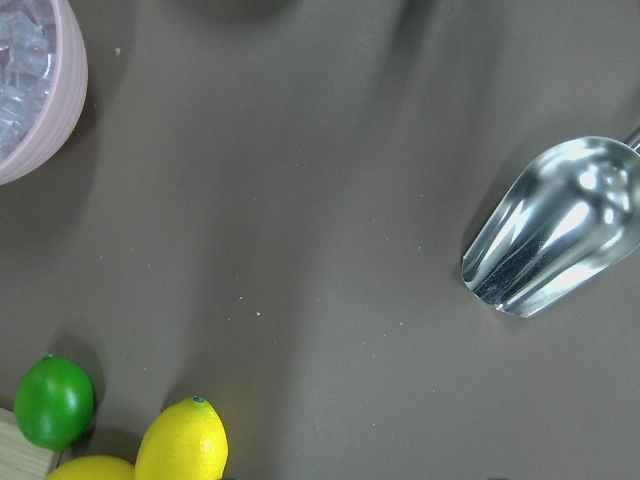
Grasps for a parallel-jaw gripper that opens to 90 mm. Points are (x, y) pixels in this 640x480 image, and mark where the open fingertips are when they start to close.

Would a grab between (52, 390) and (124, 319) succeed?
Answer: No

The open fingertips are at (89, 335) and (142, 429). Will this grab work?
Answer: No

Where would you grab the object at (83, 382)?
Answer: [[43, 347], [91, 442]]

